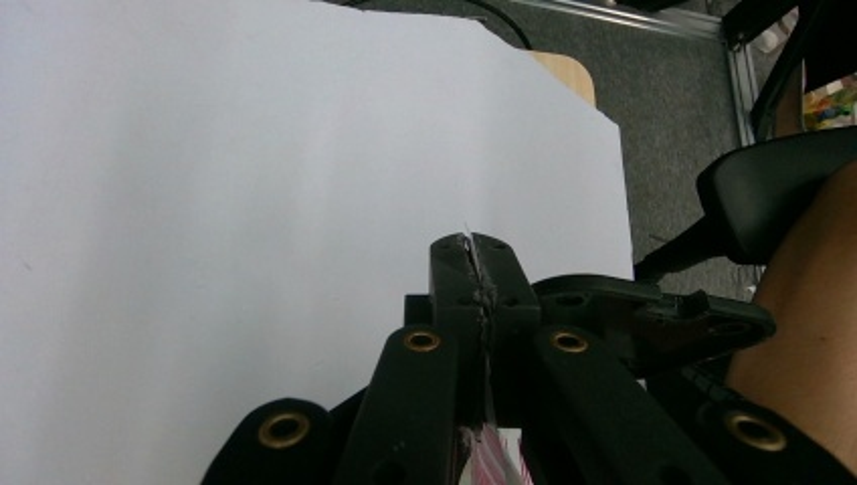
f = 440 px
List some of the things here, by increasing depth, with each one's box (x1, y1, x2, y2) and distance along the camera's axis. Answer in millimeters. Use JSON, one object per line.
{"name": "white paper sheet", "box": [0, 0, 631, 485], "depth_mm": 248}
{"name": "black office chair", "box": [635, 127, 857, 283], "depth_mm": 317}

